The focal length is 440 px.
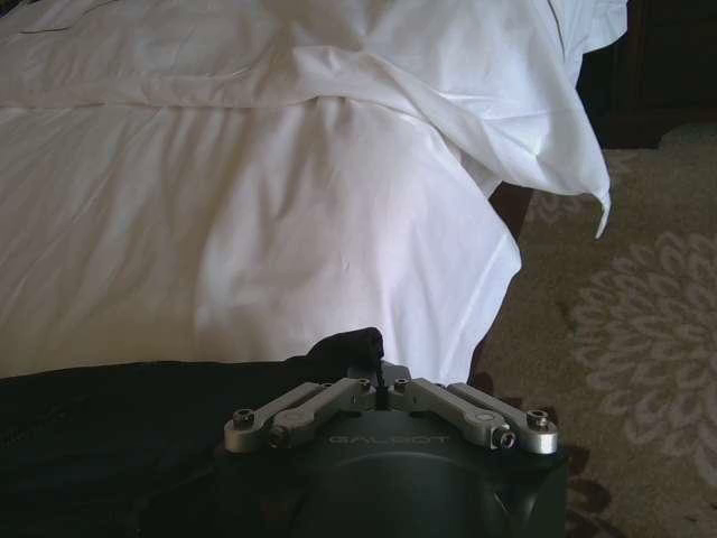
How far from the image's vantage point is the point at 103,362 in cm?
33.9

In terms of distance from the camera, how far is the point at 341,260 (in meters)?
0.33

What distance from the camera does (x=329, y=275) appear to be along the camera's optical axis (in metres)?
0.32

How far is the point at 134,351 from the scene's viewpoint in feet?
1.10

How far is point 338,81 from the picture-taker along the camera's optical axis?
16.18 inches

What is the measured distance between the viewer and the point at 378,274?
32.2 cm

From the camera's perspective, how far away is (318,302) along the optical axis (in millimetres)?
313

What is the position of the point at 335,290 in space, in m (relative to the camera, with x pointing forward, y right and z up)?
(0.316, -0.013, -0.013)

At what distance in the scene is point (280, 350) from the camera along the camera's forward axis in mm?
303

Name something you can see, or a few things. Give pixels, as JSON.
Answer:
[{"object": "patterned carpet", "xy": [627, 336]}, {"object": "white duvet", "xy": [279, 213]}]
